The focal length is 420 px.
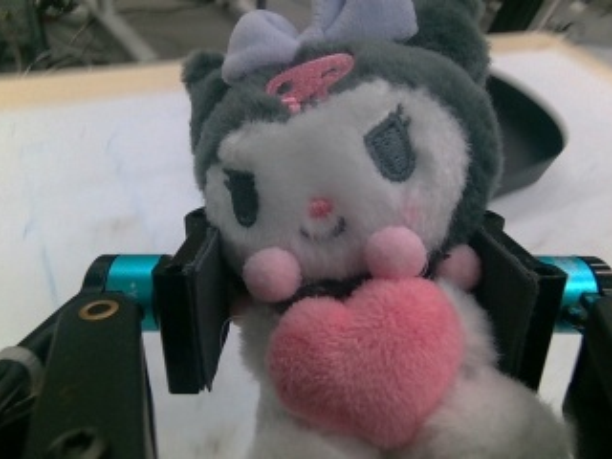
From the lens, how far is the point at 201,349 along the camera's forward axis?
0.08 m

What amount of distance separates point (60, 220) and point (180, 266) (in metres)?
0.20

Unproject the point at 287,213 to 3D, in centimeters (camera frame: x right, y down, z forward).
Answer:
(-0.4, -0.3, 8.5)

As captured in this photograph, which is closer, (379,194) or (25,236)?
(379,194)

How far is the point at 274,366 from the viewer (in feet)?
0.24

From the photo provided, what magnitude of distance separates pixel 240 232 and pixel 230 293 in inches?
0.61

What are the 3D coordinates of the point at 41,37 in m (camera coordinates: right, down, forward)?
(-0.833, -0.605, 1.288)

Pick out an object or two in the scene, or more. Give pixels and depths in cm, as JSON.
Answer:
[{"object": "plush", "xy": [347, 238], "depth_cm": 8.4}]

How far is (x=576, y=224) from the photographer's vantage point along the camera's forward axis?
0.33 meters

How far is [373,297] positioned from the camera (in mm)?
74

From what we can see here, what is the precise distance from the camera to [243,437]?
0.18m

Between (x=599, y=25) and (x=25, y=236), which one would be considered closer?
(x=25, y=236)

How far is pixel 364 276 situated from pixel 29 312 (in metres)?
0.19

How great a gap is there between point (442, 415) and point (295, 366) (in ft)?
0.08

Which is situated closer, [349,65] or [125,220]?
[349,65]

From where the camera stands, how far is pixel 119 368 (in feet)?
0.19

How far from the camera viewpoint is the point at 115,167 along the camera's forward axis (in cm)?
27.2

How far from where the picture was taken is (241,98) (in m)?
0.09
